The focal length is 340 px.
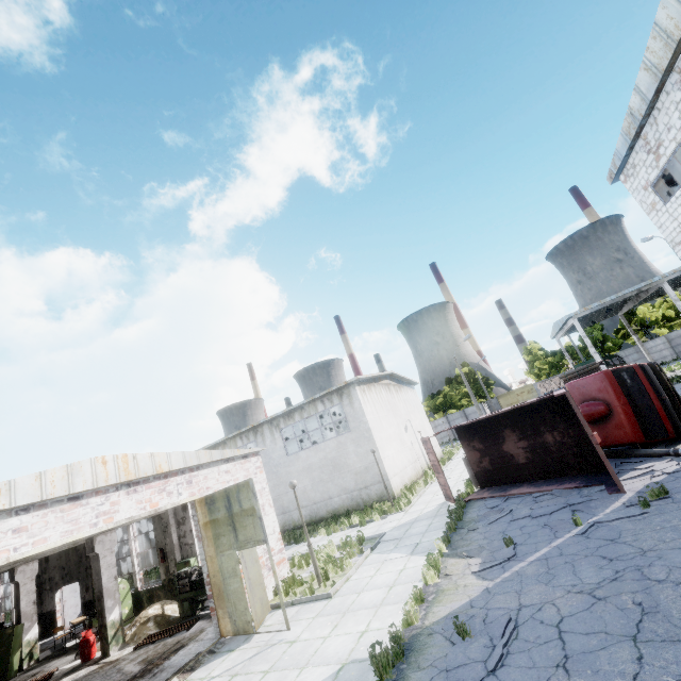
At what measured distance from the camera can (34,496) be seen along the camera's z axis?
7551 mm

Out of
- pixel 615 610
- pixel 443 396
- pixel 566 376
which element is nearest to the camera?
pixel 615 610

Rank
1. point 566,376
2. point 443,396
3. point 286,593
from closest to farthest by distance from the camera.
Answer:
point 286,593
point 566,376
point 443,396

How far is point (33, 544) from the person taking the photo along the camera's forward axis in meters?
7.39

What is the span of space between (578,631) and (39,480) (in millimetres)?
10915

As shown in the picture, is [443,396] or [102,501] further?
[443,396]

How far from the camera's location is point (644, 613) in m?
5.18

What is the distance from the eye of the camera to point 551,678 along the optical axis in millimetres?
4660

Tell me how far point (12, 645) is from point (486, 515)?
64.3 ft

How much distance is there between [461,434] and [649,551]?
9.87 m

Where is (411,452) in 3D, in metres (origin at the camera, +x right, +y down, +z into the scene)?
(5.69, 9.03, 27.38)

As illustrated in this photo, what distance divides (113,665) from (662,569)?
1518 centimetres

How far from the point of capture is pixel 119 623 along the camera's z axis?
12.4 m

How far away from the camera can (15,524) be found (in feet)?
23.9

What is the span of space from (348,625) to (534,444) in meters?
9.85

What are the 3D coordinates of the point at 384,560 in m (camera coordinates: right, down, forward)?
(1.50, 7.45, 11.55)

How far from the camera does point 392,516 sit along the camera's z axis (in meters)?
17.2

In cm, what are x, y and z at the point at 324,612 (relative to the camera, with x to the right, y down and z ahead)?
(-45, 744, 931)

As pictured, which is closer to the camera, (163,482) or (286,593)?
(163,482)

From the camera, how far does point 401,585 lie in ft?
30.1

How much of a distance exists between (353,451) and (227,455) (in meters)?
11.9

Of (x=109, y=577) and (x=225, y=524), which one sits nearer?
(x=225, y=524)

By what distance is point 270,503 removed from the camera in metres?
13.8
